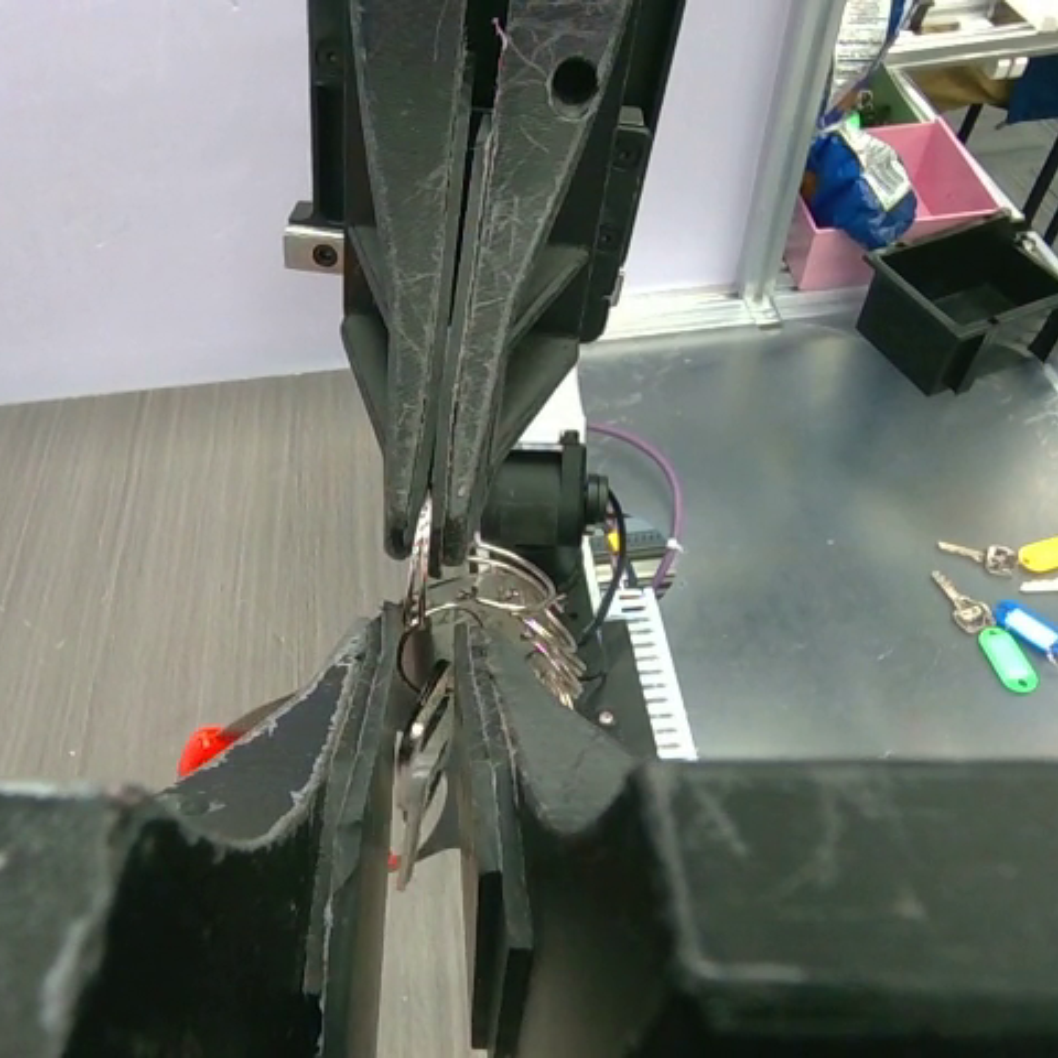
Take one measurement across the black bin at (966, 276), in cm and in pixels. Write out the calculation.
True span ≈ 12.9 cm
Edge pixels: (954, 230), (1004, 366)
Apparent span = √((1004 - 954)² + (366 - 230)²) = 145 px
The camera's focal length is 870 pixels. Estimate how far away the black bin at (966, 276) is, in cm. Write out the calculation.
Distance from the camera = focal length × true span / apparent span = 870 × 12.9 / 145 = 77.4 cm
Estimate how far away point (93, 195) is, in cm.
71.9
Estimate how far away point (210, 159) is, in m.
0.70
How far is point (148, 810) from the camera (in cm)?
3.3
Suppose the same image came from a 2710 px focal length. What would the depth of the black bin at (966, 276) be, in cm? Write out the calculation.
Distance from the camera = focal length × true span / apparent span = 2710 × 12.9 / 145 = 241.1 cm
